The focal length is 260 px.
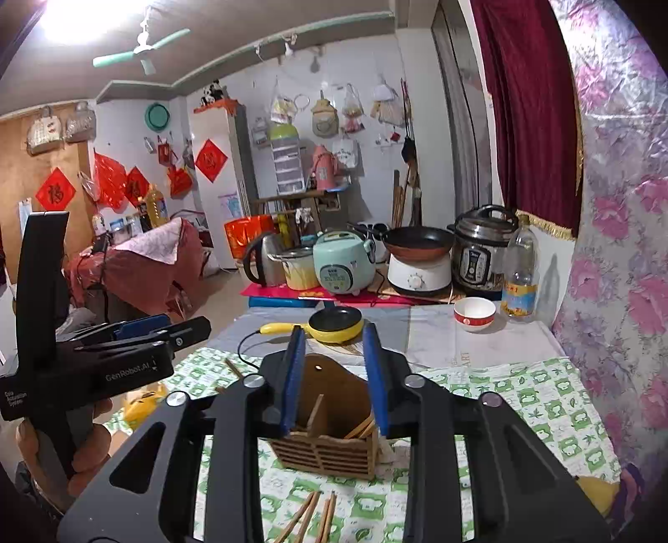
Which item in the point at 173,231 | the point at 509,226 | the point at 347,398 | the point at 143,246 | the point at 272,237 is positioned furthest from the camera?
the point at 173,231

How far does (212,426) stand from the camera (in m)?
0.06

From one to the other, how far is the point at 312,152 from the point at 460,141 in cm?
136.0

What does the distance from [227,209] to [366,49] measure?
6.814 feet

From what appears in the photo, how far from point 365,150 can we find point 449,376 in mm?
2149

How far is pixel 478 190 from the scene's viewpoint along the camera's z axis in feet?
6.35

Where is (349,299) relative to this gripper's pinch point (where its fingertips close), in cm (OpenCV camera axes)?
(5.1, 7.6, 77.6)

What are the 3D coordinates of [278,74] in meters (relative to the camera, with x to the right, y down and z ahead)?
(-0.562, -1.944, 2.006)

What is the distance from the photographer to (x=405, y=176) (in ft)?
7.14

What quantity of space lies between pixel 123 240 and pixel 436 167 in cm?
249.5

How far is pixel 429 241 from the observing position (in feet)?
2.80

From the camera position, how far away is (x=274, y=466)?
306 millimetres

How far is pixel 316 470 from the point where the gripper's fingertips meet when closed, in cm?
30.6

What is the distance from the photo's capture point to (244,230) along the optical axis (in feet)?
6.49

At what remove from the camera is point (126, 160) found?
1.82 m

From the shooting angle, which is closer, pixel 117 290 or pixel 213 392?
pixel 213 392

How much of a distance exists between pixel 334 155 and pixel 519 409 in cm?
221.3

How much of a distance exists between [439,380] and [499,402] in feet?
1.49

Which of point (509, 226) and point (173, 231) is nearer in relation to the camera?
point (509, 226)

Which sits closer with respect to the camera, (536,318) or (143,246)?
(536,318)

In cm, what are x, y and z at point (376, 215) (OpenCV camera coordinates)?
(40.5, -49.9, 240.7)

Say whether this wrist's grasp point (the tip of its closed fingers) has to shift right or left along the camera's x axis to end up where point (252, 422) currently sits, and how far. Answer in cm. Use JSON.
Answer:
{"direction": "left", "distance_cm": 2.5}

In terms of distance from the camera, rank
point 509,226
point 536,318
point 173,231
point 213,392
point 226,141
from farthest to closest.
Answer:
point 226,141, point 173,231, point 509,226, point 536,318, point 213,392

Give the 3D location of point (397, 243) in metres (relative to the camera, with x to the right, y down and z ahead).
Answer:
(0.215, -0.083, 0.861)

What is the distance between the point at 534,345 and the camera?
18.41 inches

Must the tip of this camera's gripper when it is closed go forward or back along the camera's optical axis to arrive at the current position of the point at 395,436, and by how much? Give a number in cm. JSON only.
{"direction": "back", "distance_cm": 6.7}

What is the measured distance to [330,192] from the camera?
6.584 feet
